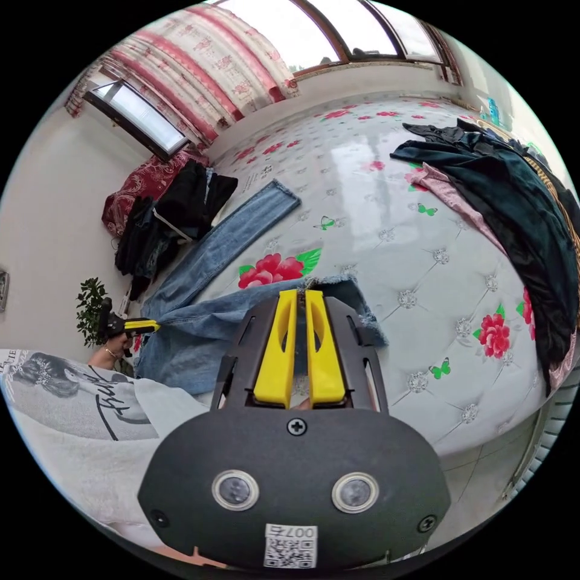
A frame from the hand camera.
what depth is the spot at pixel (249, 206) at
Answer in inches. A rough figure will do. 22 inches
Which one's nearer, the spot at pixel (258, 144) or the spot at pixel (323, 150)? the spot at pixel (323, 150)
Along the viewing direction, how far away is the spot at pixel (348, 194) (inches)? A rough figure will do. 15 inches
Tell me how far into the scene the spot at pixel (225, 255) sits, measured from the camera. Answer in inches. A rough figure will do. 20 inches
